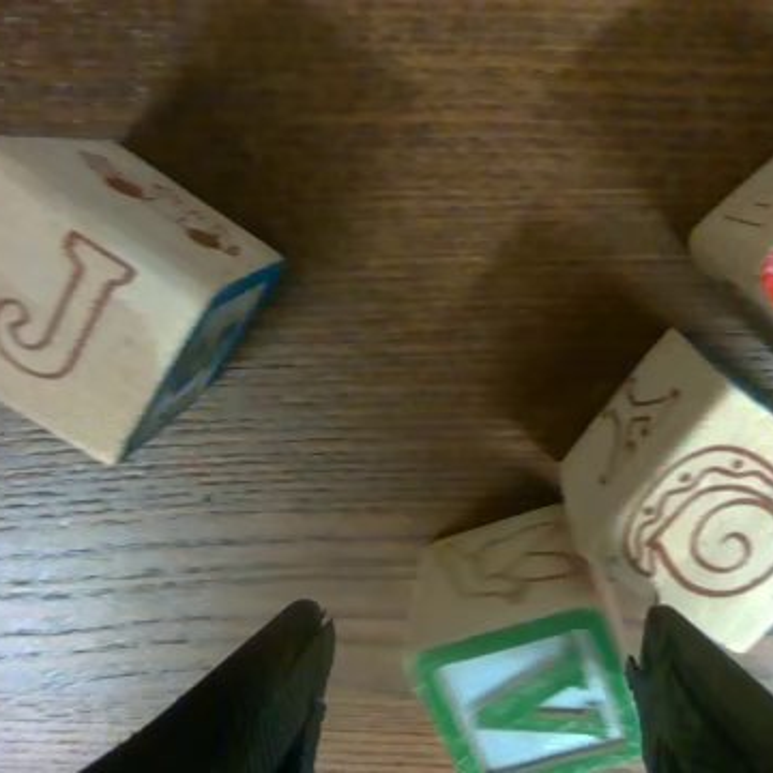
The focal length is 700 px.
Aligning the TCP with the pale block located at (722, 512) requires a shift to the right.
